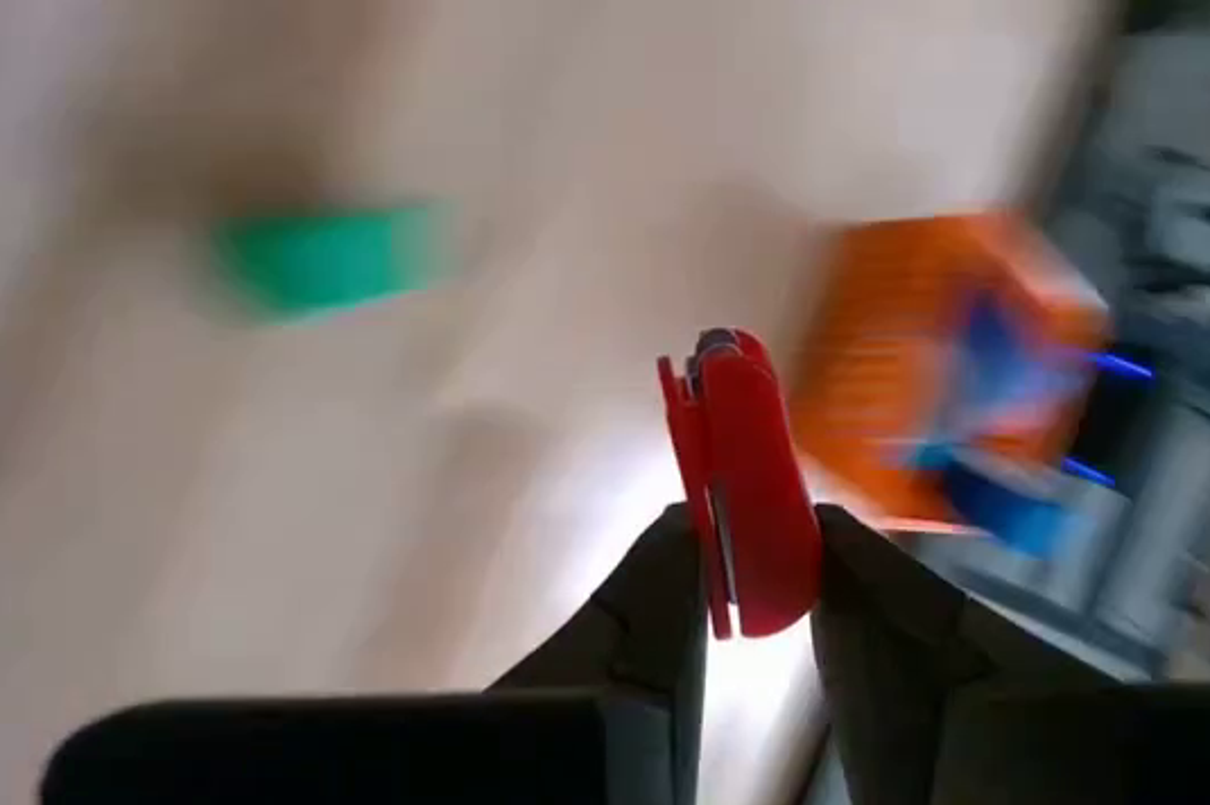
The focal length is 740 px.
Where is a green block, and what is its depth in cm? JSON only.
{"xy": [324, 252], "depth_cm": 13.4}
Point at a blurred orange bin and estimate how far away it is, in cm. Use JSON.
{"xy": [957, 394], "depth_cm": 26.6}
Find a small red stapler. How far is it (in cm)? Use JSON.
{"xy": [742, 480], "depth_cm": 9.0}
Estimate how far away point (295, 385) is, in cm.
15.5
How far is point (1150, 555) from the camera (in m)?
2.51
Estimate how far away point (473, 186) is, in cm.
17.1
